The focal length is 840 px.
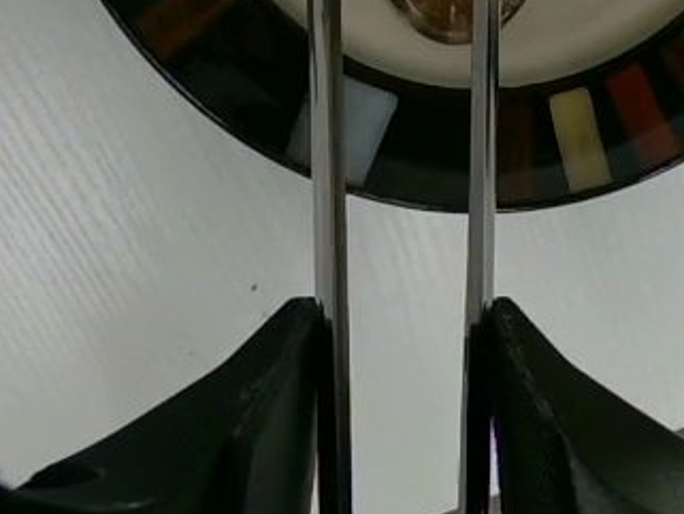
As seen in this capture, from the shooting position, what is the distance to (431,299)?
0.872 feet

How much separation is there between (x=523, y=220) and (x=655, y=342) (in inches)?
2.51

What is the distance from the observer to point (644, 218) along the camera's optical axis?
0.835ft

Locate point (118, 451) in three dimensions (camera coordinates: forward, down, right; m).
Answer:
(0.083, 0.019, -0.022)

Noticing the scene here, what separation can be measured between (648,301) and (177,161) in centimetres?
15.5

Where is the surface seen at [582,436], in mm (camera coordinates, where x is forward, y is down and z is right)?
(85, 18, 25)

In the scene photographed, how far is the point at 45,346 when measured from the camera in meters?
0.27

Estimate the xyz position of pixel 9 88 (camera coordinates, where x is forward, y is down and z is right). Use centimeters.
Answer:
(24.2, -4.8, -9.5)

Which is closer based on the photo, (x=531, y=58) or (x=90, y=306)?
(x=531, y=58)

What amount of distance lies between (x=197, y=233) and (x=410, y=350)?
0.08m

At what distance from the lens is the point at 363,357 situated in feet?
0.90

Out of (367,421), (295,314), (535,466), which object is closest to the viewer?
(535,466)

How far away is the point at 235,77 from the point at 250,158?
0.04m

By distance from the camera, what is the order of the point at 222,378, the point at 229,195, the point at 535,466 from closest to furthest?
the point at 535,466 → the point at 222,378 → the point at 229,195

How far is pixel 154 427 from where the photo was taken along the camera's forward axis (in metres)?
0.09

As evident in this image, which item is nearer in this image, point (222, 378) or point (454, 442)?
point (222, 378)

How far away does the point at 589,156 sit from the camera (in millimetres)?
224

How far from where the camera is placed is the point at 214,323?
0.885ft

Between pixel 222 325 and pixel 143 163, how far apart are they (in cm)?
5.7

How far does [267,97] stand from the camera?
8.59 inches

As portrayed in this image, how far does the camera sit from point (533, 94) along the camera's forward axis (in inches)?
8.88

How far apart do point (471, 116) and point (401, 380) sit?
9.6 cm
